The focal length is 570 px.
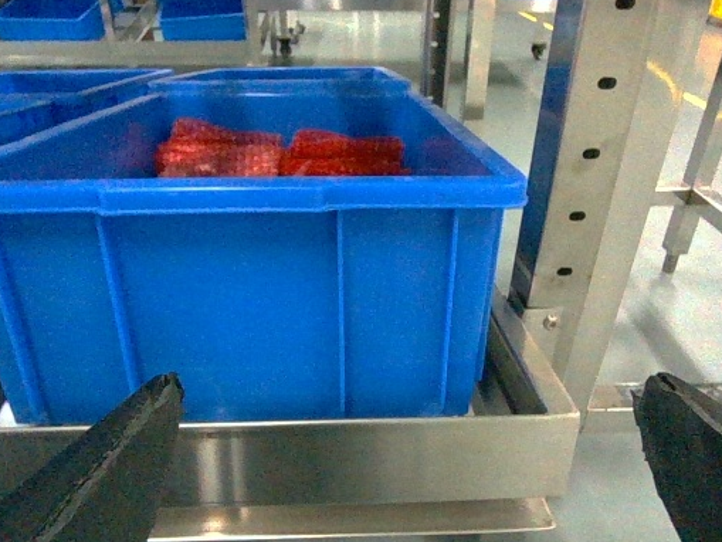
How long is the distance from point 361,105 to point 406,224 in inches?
18.39

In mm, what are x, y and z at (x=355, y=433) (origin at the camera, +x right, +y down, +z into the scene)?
(-4, 98, 345)

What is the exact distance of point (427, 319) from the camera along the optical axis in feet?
1.157

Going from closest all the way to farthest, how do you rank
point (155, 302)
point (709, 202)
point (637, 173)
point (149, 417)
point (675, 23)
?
1. point (149, 417)
2. point (155, 302)
3. point (675, 23)
4. point (637, 173)
5. point (709, 202)

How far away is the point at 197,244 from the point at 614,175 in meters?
0.297

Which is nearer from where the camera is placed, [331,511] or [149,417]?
[149,417]

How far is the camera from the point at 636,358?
937mm

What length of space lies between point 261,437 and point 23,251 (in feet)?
0.570

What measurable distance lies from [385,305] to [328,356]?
0.051 m

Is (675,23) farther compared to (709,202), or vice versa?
(709,202)

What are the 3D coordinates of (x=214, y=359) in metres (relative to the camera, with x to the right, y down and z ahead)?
(-0.091, 0.056, 0.357)

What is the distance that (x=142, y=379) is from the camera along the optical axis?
36.0cm

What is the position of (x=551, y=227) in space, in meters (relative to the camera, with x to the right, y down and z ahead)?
(0.145, -0.033, 0.437)

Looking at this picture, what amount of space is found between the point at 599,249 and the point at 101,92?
688 mm

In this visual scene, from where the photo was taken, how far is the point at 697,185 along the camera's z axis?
3.615 ft

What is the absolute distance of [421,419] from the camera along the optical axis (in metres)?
0.345

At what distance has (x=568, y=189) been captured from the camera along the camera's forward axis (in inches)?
16.61

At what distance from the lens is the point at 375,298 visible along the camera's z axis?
13.47 inches

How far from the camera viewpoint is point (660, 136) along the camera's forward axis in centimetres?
44.1

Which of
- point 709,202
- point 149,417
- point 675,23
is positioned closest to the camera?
point 149,417

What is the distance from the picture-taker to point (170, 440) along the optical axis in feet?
0.315

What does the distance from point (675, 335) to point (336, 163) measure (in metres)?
0.700

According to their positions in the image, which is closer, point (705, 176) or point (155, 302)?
point (155, 302)
